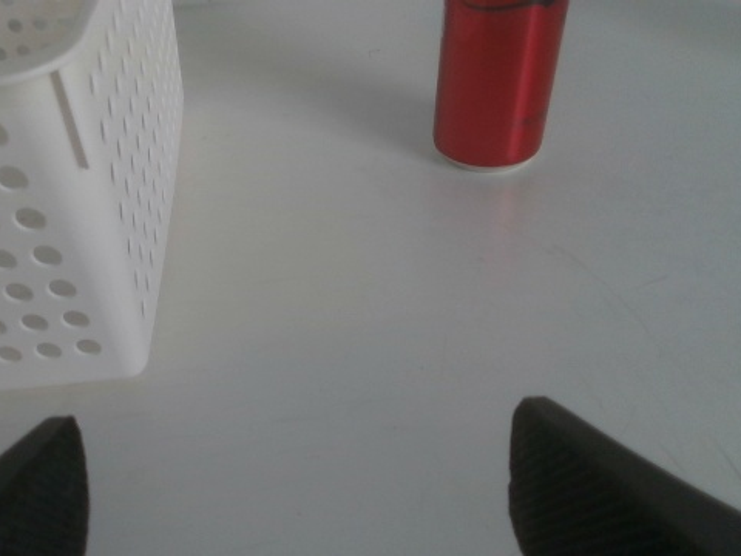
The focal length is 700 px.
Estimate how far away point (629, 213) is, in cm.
33.7
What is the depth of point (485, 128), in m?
0.351
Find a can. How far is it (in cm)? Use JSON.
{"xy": [499, 81], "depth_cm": 33.1}
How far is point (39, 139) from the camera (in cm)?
20.4
